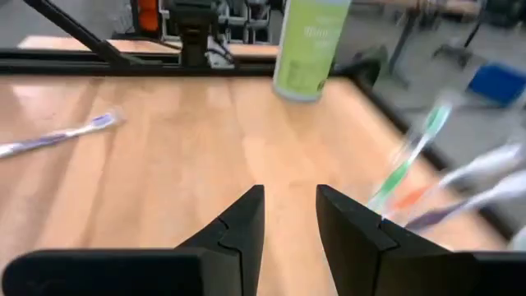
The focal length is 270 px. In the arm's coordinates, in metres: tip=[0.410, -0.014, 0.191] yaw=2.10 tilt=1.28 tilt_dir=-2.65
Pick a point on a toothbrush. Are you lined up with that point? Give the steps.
Toothbrush: at (101, 122)
Where the gripper would land, going straight down: below the picture
Gap right in the picture: about -0.243 m
Gap up in the picture: about 0.271 m
Picture right, in the arm's axes = (cos(yaw), sin(yaw)) = (cos(2.10), sin(2.10)) = (-0.505, 0.863)
Picture up, in the arm's axes = (-sin(yaw), cos(yaw)) = (-0.863, -0.505)
Move = gap right * picture right + gap up * picture up = -0.243 * (-0.505, 0.863) + 0.271 * (-0.863, -0.505) = (-0.111, -0.347) m
Goal = tip + move = (0.410, -0.014) + (-0.111, -0.347) = (0.299, -0.361) m
Length of the move = sqrt((-0.111)^2 + (-0.347)^2) = 0.364 m
Lined up (within 0.02 m)? 0.364 >= 0.02, so no
